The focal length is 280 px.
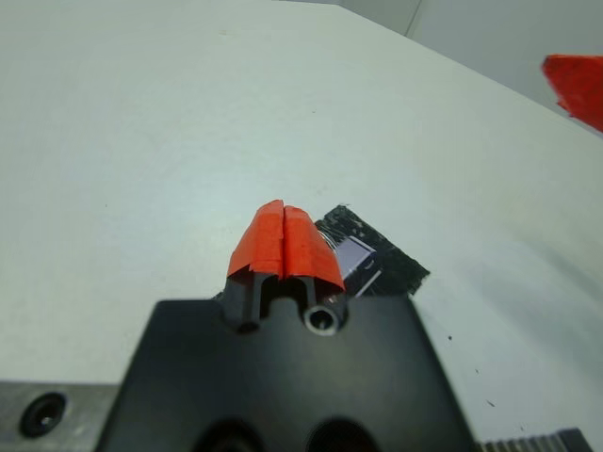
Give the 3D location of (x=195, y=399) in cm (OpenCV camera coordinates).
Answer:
(-1.4, 2.5, 4.4)

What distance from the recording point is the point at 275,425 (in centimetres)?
4.1

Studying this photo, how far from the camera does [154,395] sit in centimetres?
4.5

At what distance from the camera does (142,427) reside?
41 mm

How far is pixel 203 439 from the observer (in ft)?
0.132

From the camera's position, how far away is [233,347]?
5.2 centimetres

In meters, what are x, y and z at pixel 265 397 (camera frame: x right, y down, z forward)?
(-0.003, 0.025, 0.044)

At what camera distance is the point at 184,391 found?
4.5cm

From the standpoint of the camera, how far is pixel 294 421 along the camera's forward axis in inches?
1.64

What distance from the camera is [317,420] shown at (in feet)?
0.138

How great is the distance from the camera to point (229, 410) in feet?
0.141
